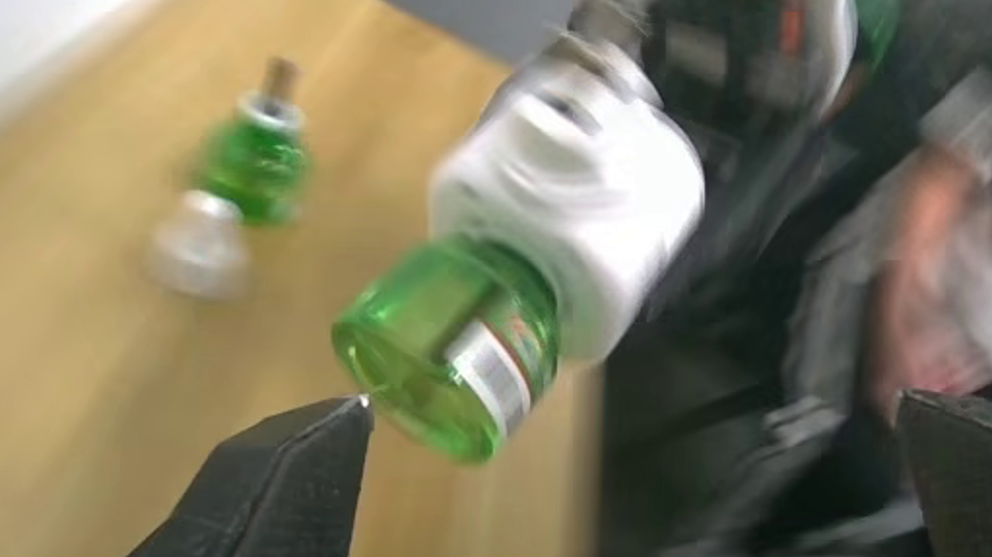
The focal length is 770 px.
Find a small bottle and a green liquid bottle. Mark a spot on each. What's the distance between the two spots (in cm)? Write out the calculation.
Small bottle: pixel (255, 163), depth ≈ 33.5 cm
Green liquid bottle: pixel (449, 342), depth ≈ 14.9 cm
Difference across the image ≈ 14.1 cm
Depth difference = 33.5 − 14.9 = 18.6 cm
Distance = √(difference across the image² + depth difference²) = √(14.1² + 18.6²) = 23.3 cm
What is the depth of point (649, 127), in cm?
16.1
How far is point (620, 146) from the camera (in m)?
0.150
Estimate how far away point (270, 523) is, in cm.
6.9
